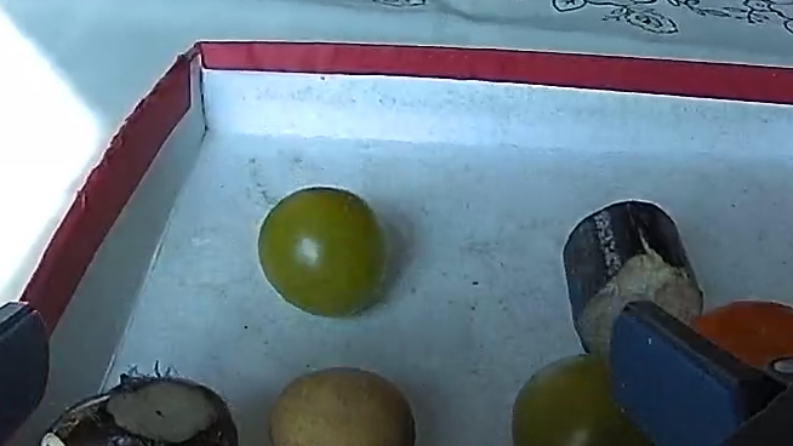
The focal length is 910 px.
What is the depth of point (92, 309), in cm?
22.5
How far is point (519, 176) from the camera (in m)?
0.297
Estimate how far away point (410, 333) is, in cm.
23.6
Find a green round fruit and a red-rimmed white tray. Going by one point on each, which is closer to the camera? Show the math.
Green round fruit: at (319, 252), depth ≈ 23.0 cm
Red-rimmed white tray: at (594, 103), depth ≈ 30.3 cm
Comparison: 23.0 < 30.3
Closer: green round fruit
